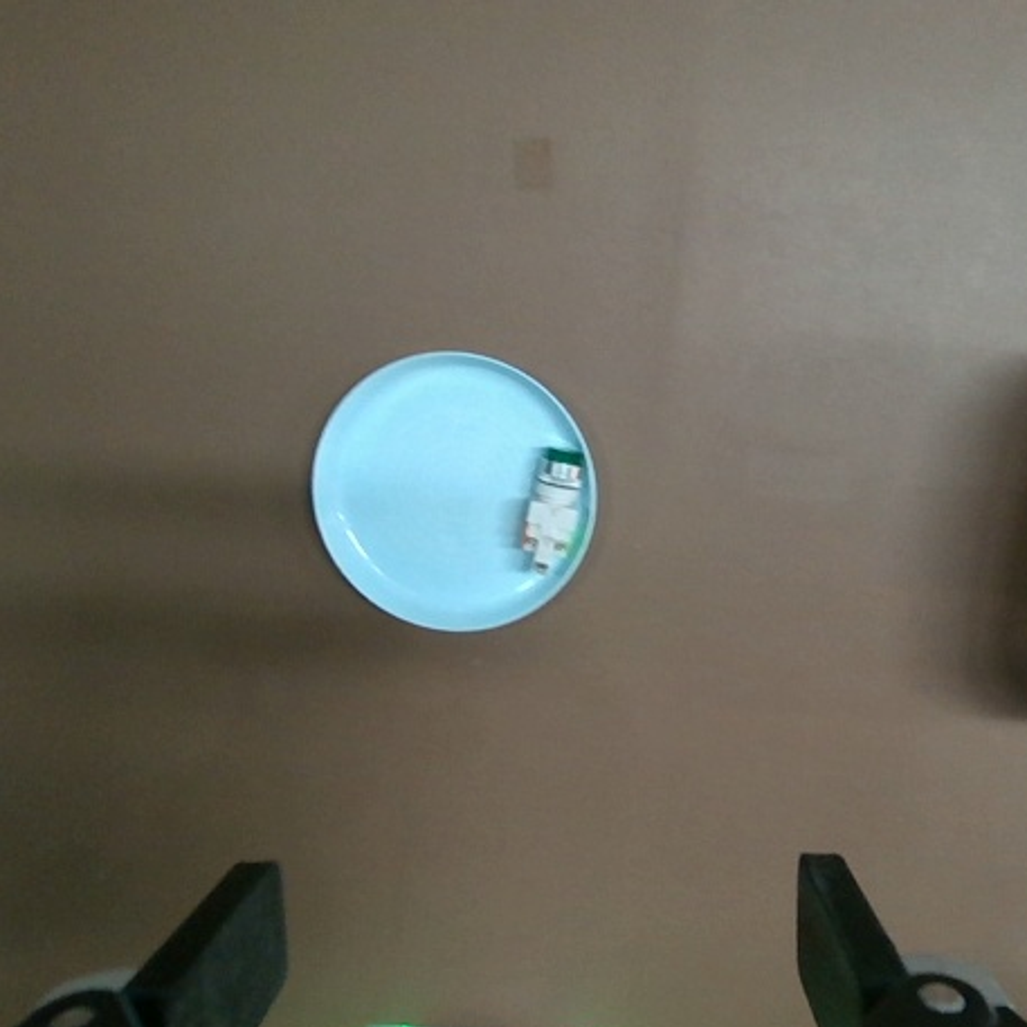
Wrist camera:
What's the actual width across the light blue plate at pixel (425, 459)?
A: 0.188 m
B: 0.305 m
A
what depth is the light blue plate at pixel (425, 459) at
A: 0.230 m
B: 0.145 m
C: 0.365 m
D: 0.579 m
D
